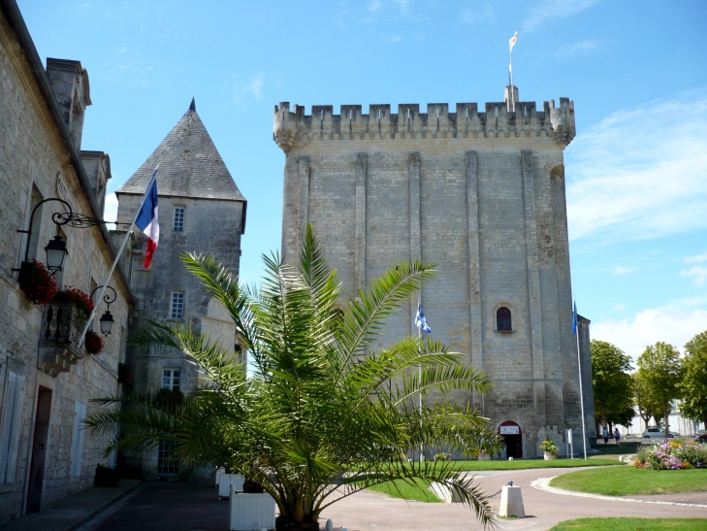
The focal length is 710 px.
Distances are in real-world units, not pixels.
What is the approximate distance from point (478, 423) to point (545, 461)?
1879 centimetres

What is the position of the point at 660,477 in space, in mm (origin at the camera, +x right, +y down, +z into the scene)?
(7030, 4834, 16308)

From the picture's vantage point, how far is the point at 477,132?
1418 inches

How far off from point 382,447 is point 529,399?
25.5m

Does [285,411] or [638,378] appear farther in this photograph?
[638,378]

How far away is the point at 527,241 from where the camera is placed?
34432 millimetres

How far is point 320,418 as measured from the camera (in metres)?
8.73

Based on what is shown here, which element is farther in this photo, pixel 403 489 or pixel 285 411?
pixel 403 489

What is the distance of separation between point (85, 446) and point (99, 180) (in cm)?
695

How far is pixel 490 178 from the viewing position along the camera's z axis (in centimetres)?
3553

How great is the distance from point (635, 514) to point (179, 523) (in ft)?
24.6

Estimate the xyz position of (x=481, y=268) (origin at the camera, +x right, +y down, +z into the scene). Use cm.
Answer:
(616, 14, 3434)

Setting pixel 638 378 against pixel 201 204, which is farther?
pixel 638 378

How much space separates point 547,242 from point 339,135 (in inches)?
456

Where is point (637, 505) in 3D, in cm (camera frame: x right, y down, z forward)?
(525, 442, 1318)

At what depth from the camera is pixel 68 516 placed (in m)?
12.7

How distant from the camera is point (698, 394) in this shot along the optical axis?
47297mm

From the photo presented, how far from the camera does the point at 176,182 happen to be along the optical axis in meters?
28.6

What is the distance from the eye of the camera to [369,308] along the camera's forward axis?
9.54m

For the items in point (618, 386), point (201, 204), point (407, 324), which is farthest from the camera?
point (618, 386)

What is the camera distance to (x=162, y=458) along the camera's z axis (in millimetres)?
26740

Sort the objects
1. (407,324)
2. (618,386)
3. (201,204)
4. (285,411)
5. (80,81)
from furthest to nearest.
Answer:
(618,386), (407,324), (201,204), (80,81), (285,411)

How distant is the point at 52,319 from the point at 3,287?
2.78 meters
